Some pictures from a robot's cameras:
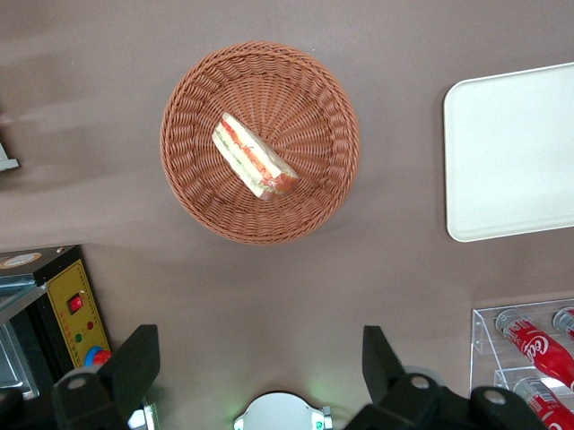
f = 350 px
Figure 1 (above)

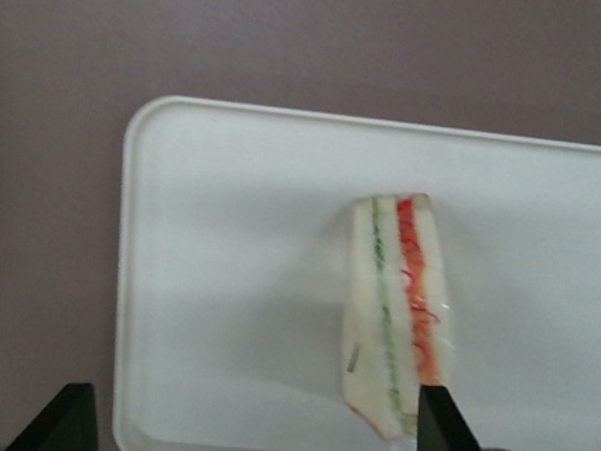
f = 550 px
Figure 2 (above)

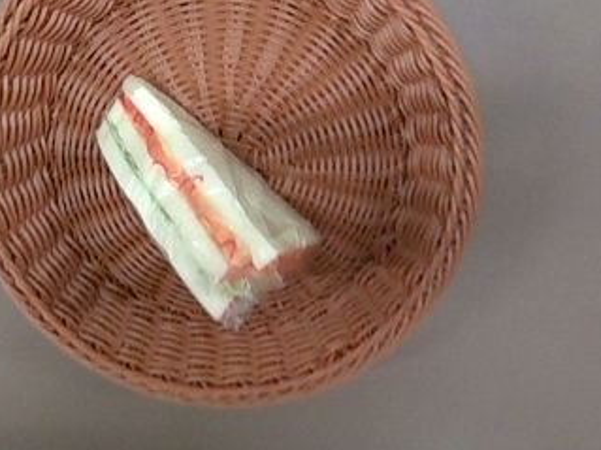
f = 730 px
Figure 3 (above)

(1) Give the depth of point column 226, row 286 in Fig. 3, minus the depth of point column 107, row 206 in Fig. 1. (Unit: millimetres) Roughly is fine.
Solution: -241
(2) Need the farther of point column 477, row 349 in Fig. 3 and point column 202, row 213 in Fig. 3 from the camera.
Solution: point column 477, row 349 in Fig. 3
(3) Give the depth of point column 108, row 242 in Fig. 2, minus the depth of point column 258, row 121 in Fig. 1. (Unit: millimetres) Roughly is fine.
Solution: -166
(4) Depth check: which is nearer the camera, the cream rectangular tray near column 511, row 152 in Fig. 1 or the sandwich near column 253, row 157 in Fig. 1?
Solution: sandwich
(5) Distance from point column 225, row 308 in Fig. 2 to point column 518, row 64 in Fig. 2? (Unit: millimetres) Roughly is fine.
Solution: 247
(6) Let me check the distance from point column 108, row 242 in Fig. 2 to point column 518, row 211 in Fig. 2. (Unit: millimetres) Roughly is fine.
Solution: 273
